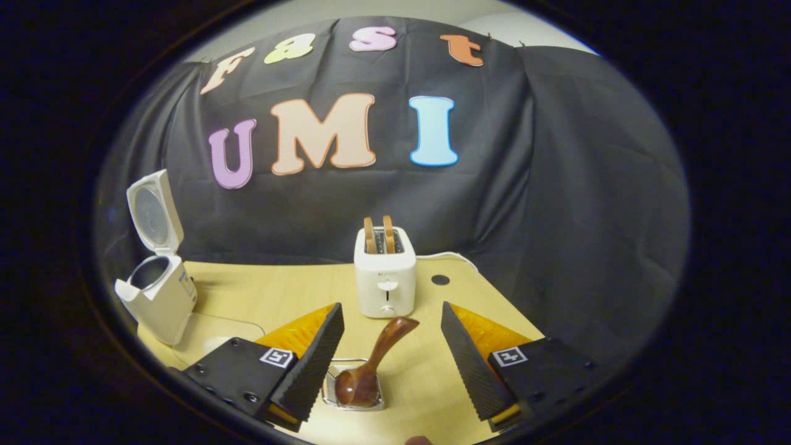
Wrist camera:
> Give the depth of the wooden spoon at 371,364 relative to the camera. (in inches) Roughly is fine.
7in
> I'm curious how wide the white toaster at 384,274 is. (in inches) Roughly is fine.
4in
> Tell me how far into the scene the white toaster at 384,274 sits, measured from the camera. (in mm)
354mm
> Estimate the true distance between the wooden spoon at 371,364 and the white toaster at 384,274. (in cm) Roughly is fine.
19cm
